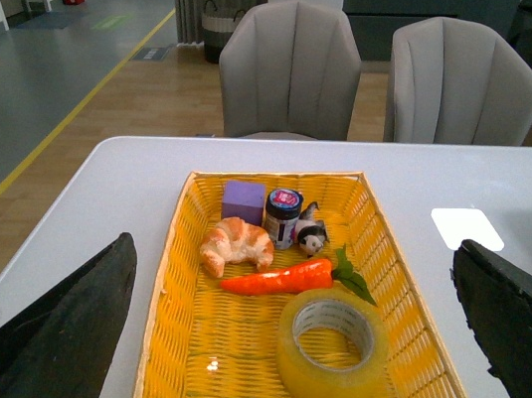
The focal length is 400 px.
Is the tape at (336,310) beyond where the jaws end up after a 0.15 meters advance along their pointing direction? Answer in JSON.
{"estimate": true}
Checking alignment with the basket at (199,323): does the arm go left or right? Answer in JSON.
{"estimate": "left"}
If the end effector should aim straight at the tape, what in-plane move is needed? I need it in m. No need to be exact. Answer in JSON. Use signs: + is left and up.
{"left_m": -0.08, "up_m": -0.28}
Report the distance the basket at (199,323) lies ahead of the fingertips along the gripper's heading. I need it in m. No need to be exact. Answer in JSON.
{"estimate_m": 0.23}
